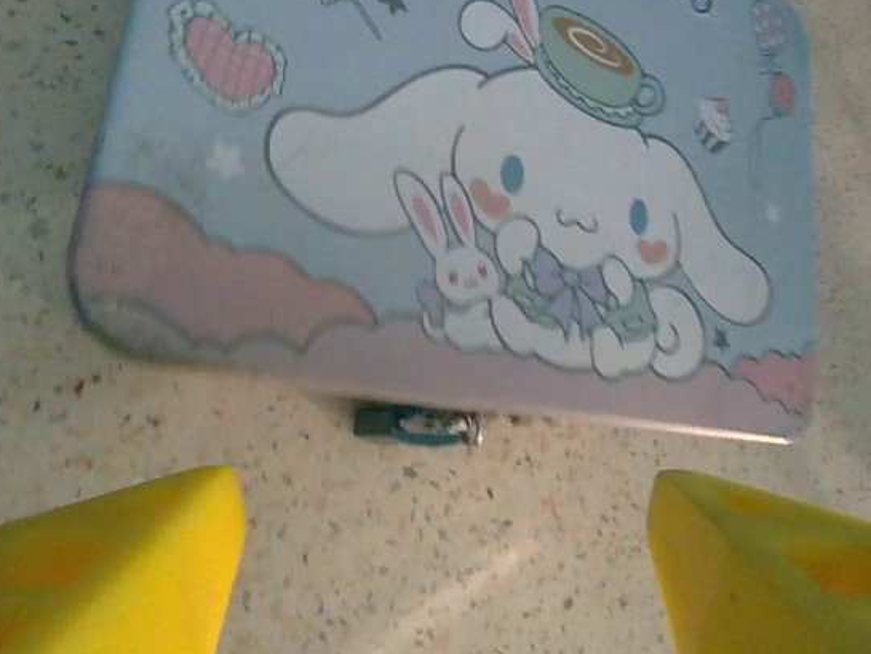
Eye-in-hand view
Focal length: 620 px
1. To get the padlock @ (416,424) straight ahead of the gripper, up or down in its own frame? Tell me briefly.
Go down.
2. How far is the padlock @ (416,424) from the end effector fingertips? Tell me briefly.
That's about 6.5 cm.
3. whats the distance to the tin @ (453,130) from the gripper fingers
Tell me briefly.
I'd put it at 6.7 cm.
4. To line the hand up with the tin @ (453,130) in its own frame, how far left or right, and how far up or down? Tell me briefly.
You'd move 0.1 cm right and 4.3 cm up.
